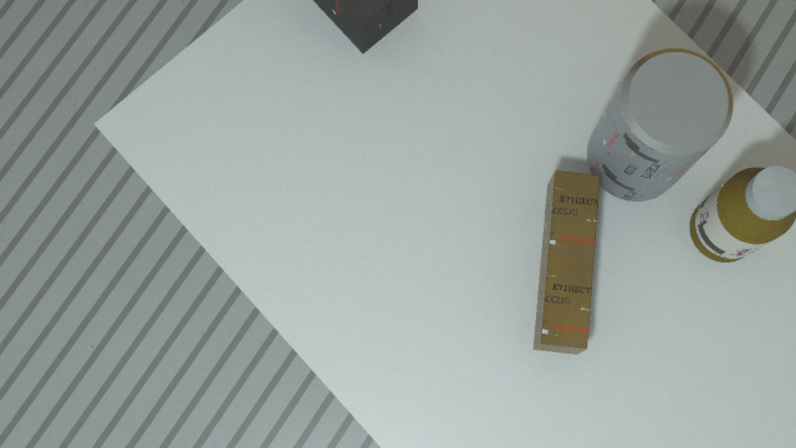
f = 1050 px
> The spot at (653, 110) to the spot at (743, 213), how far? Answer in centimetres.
8.7
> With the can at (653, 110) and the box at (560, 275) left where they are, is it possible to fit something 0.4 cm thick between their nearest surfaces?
yep
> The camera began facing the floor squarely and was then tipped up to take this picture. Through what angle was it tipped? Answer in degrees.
12
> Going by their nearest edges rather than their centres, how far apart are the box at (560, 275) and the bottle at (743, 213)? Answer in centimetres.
7.0
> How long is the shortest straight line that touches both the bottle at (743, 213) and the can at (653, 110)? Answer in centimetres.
2.2
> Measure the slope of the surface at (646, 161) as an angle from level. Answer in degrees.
90
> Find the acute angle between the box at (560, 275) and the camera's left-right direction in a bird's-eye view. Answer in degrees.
83
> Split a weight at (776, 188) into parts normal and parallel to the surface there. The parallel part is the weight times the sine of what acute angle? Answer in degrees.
0
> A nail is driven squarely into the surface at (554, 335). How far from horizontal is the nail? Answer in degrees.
90
